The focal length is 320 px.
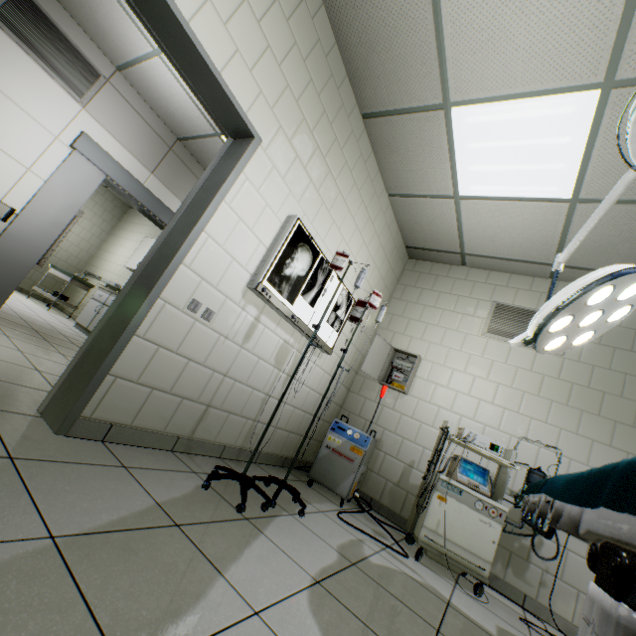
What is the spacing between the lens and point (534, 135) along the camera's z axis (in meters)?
2.49

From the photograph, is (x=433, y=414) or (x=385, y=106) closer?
(x=385, y=106)

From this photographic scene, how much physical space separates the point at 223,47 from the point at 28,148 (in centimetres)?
324

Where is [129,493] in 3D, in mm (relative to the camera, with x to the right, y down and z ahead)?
(-850, 791, 1435)

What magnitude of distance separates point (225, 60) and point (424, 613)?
10.9 ft

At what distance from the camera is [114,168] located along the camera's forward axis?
416cm

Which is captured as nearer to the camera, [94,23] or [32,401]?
[32,401]

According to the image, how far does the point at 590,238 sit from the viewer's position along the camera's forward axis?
121 inches

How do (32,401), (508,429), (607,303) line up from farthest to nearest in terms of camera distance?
(508,429) > (32,401) > (607,303)

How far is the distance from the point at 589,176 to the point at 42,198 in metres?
5.53

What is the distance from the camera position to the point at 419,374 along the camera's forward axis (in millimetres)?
4012

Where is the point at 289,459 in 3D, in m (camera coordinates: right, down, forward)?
(-0.31, 1.55, 3.49)

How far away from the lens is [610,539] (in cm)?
68

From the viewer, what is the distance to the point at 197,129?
14.3ft

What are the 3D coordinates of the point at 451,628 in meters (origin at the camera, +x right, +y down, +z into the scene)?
(0.72, 1.67, 1.71)

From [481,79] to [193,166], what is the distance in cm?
431

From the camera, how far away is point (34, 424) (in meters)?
1.62

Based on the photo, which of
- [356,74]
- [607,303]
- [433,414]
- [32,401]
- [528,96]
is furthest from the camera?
[433,414]

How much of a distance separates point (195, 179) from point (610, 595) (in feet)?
19.7

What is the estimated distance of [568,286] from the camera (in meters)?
1.56

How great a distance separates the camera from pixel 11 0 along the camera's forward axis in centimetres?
321

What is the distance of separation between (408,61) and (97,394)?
3114mm

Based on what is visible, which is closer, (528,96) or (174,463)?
(174,463)
